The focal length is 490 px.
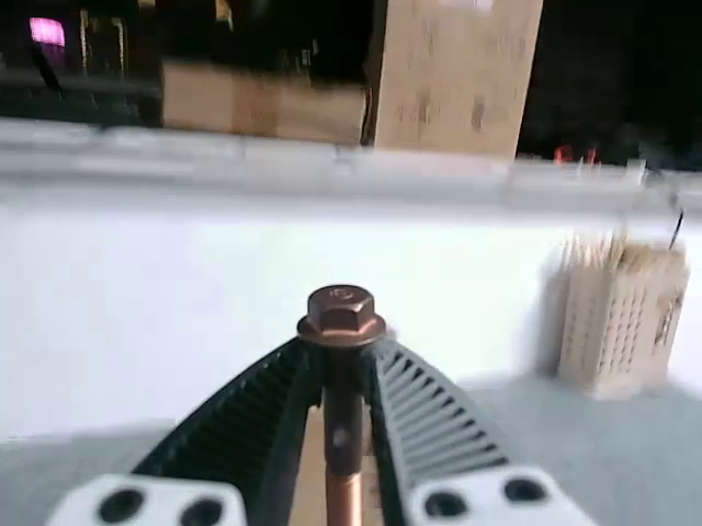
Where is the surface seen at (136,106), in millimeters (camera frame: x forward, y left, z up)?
(1207, 522, 375)

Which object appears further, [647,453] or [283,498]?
[647,453]

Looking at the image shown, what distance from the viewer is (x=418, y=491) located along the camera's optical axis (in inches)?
2.94

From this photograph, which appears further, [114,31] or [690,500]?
[114,31]

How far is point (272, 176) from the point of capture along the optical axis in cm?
54.7

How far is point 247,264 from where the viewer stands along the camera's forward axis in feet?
1.739

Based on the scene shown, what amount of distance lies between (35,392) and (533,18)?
96.3cm

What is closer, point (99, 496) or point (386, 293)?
point (99, 496)

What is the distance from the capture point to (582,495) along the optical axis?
447 mm

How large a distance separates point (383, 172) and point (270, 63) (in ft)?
2.618

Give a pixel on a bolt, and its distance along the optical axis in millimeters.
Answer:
(342, 318), 116 millimeters

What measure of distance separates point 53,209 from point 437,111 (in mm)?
657

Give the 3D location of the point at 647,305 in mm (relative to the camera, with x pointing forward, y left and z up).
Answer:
(666, -397, -59)

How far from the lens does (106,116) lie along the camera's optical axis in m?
1.197

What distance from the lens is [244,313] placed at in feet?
1.774

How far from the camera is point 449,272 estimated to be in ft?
2.058

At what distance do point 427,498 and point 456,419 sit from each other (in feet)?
0.068

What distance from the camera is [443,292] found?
629 mm
